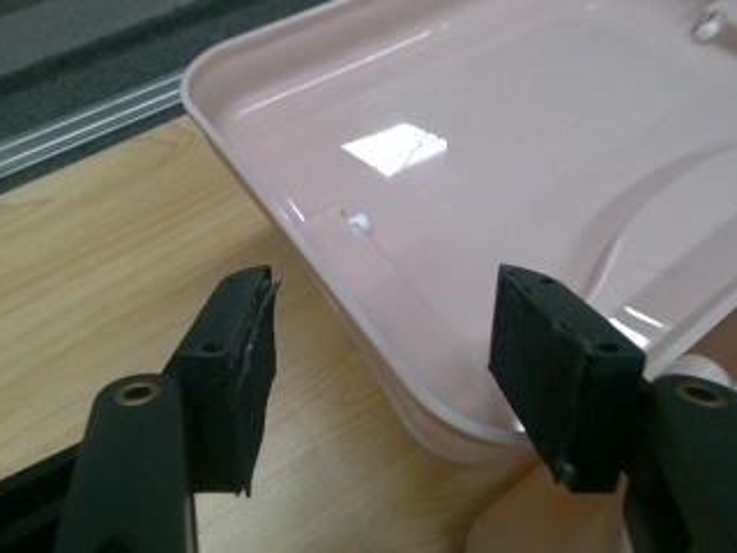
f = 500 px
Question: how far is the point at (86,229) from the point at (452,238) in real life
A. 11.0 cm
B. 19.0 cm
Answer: B

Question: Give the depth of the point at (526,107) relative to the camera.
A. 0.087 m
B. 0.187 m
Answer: B

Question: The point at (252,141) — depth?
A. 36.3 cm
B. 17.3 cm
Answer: B

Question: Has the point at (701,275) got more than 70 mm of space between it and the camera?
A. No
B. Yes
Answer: B

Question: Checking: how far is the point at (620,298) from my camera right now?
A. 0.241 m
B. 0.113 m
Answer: B

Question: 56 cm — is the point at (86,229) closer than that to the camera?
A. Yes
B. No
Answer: A

